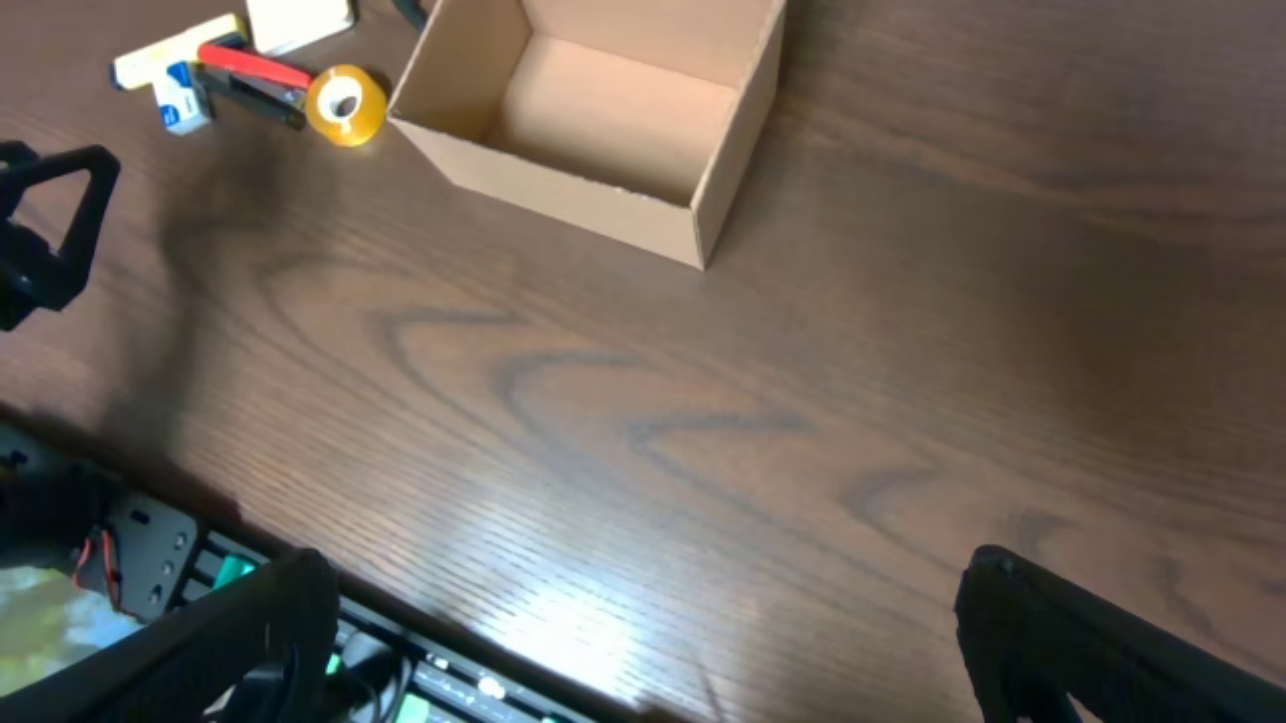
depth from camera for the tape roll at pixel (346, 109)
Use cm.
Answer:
48.7
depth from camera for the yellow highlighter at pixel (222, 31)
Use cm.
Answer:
50.4
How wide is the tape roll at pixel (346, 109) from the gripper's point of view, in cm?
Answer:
6.0
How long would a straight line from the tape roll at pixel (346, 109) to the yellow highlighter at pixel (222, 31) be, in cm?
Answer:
12.7
